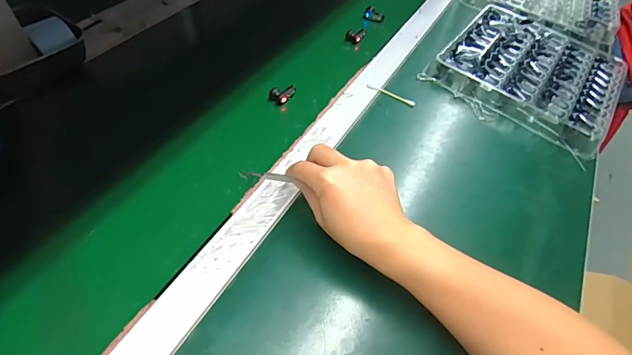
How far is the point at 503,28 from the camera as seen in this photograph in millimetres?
634

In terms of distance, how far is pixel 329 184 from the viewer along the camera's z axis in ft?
1.131

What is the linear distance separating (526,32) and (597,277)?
41.1cm

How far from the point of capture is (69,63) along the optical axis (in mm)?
500

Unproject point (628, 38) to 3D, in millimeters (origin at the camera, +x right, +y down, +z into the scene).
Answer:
(806, -357, 1014)

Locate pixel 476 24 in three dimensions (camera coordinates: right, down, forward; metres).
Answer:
(0.262, -0.250, 0.645)

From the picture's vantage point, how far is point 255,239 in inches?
15.36

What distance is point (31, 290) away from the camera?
13.42 inches

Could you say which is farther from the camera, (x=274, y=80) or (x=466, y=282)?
(x=274, y=80)

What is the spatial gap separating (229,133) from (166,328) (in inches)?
9.09

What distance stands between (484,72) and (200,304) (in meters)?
0.482

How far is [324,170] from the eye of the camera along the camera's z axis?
348 millimetres

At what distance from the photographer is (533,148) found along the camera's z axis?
52.6 cm

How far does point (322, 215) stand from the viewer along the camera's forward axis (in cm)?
35.5

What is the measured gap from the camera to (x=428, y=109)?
1.775 ft

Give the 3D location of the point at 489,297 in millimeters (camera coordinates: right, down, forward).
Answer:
(136, 94, 309)

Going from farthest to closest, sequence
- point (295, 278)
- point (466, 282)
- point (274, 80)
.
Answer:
point (274, 80), point (295, 278), point (466, 282)

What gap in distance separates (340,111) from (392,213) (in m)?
0.208

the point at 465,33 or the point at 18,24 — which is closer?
the point at 18,24

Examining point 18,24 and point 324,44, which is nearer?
point 18,24

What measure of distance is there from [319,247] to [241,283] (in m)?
0.080

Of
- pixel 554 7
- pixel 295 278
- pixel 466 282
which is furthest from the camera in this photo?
pixel 554 7

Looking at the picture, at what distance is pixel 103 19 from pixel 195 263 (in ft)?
1.377
